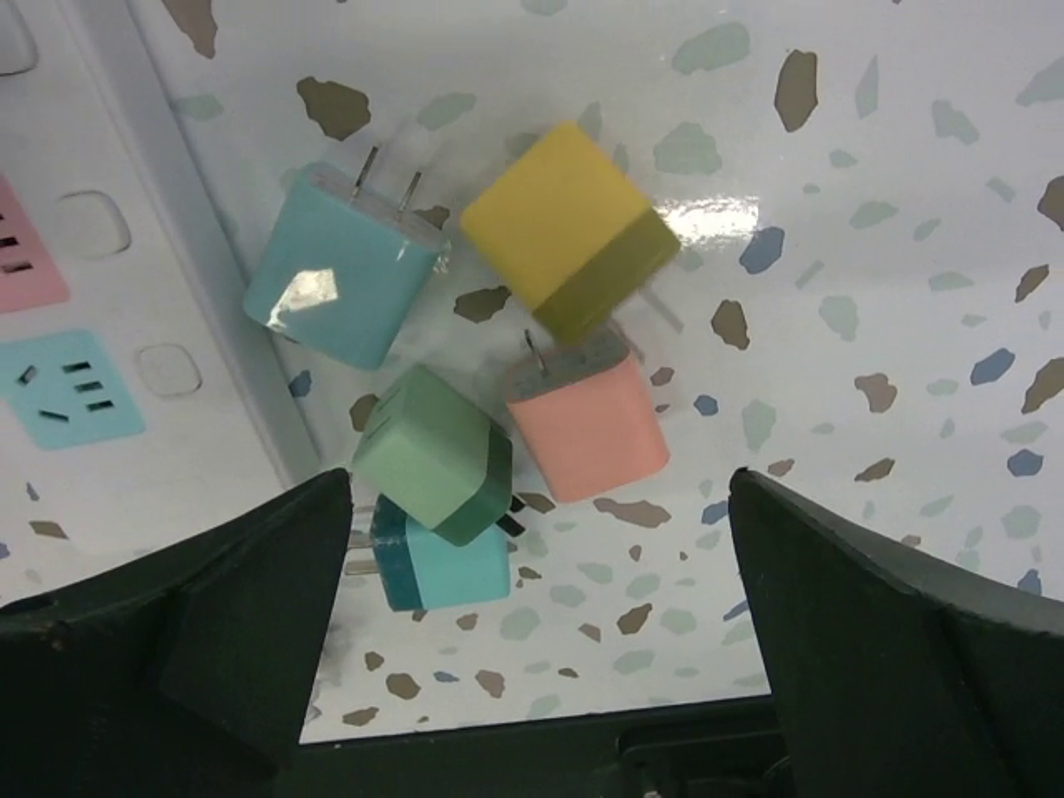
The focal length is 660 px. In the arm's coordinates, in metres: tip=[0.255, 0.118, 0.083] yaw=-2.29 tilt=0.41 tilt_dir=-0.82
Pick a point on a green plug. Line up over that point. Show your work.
Green plug: at (434, 453)
Spot straight below the gripper: (533, 379)
Gap right in the picture ≈ -0.029 m
Gap up in the picture ≈ -0.014 m
Picture right, in the arm's axes = (cos(yaw), sin(yaw)) = (cos(-2.29), sin(-2.29)) = (-0.659, -0.752)
Picture up, in the arm's axes = (-sin(yaw), cos(yaw)) = (0.752, -0.659)
Move = gap right × picture right + gap up × picture up = -0.029 × (-0.659, -0.752) + (-0.014) × (0.752, -0.659) = (0.009, 0.031) m
Target = tip + move = (0.255, 0.118) + (0.009, 0.031) = (0.264, 0.149) m
Distance to move = √(0.009² + 0.031²) = 0.032 m
Lined up before the move (within 0.02 m)? 0.032 ≥ 0.02, so no
